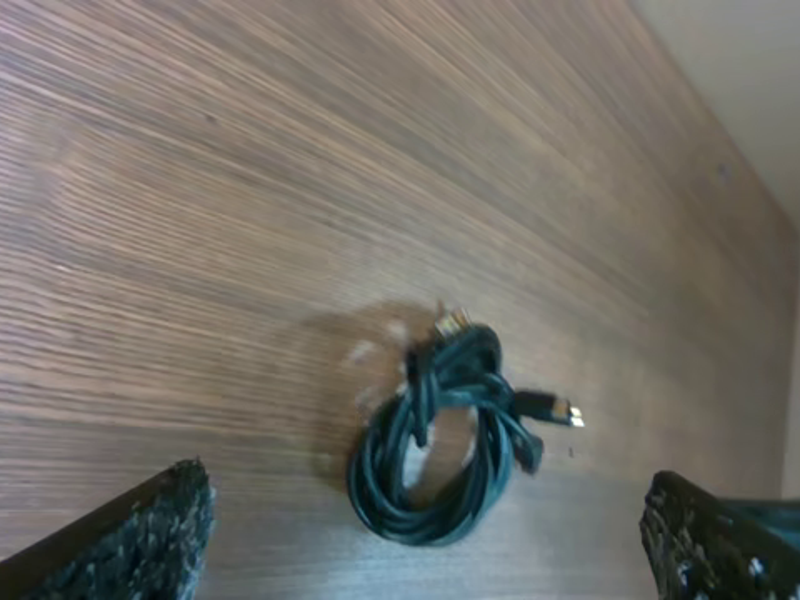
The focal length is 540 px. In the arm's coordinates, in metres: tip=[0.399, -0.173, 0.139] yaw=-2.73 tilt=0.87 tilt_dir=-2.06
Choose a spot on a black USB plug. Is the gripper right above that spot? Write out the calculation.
Black USB plug: pixel (537, 405)
Going straight down, the gripper lands at: (164, 399)
Error right in the picture ≈ 0.206 m
Error up in the picture ≈ -0.019 m
Picture right, in the arm's axes = (cos(yaw), sin(yaw)) = (cos(-2.73), sin(-2.73)) = (-0.916, -0.400)
Picture up, in the arm's axes = (-sin(yaw), cos(yaw)) = (0.400, -0.916)
Move = error right * picture right + error up * picture up = 0.206 * (-0.916, -0.400) + (-0.019) * (0.400, -0.916) = (-0.196, -0.065) m
Target = tip + move = (0.399, -0.173) + (-0.196, -0.065) = (0.203, -0.238) m
Length of the move = sqrt((-0.196)^2 + (-0.065)^2) = 0.206 m
Lined up (within 0.02 m)? 0.206 >= 0.02, so no
